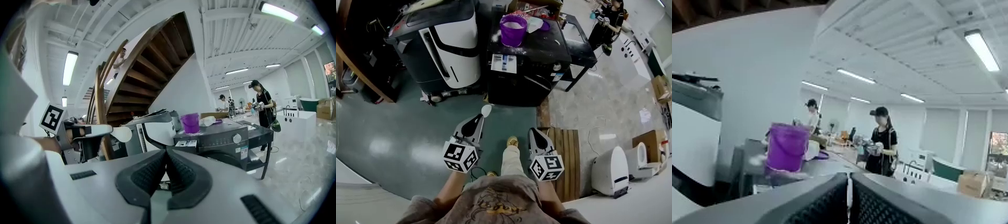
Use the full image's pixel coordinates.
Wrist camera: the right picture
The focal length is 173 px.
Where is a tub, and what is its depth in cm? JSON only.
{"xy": [786, 146], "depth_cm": 60.5}
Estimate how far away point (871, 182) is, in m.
0.09
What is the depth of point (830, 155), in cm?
107.0
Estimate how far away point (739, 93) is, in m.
1.66
